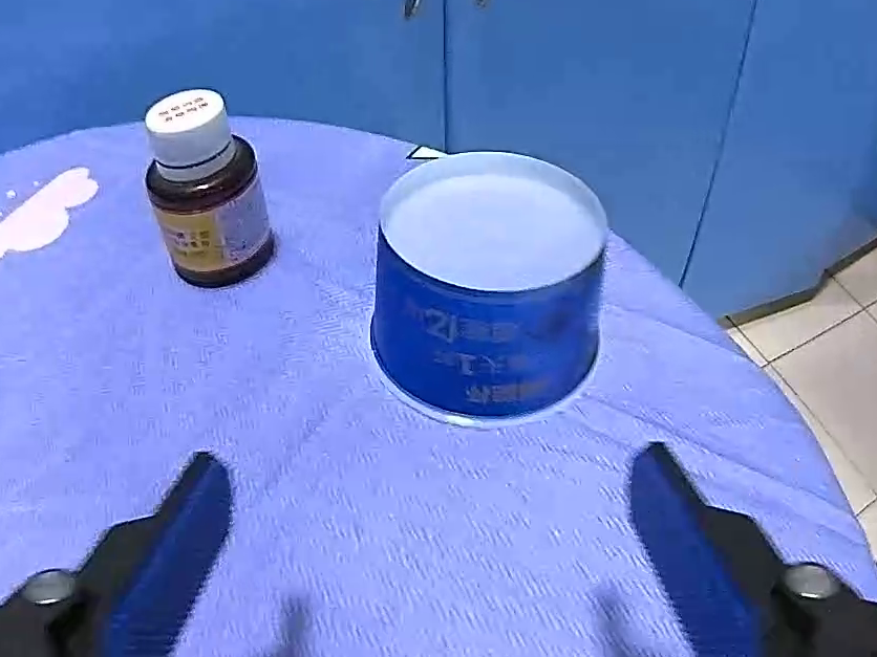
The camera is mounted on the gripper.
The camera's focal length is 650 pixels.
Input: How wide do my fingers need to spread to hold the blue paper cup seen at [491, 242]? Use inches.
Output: approx. 2.6in
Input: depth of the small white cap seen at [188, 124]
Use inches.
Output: approx. 8.1in
